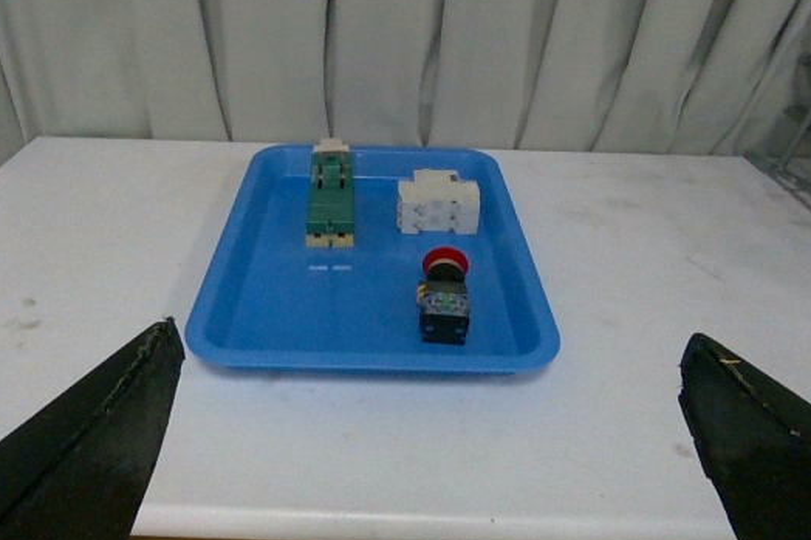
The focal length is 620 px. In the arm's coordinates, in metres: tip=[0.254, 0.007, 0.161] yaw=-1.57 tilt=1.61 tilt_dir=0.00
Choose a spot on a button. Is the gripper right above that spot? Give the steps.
Button: pixel (444, 299)
Where the gripper would land: below the picture
Error right in the picture ~ 0.057 m
Error up in the picture ~ 0.297 m
Picture right, in the arm's axes = (cos(yaw), sin(yaw)) = (cos(-1.57), sin(-1.57)) = (0.001, -1.000)
Picture up, in the arm's axes = (-sin(yaw), cos(yaw)) = (1.000, 0.001)
Move = error right * picture right + error up * picture up = 0.057 * (0.001, -1.000) + 0.297 * (1.000, 0.001) = (0.297, -0.057) m
Target = tip + move = (0.254, 0.007) + (0.297, -0.057) = (0.551, -0.050) m
Length of the move = sqrt(0.297**2 + (-0.057)**2) = 0.302 m
Lined up (within 0.02 m)? 0.302 >= 0.02, so no
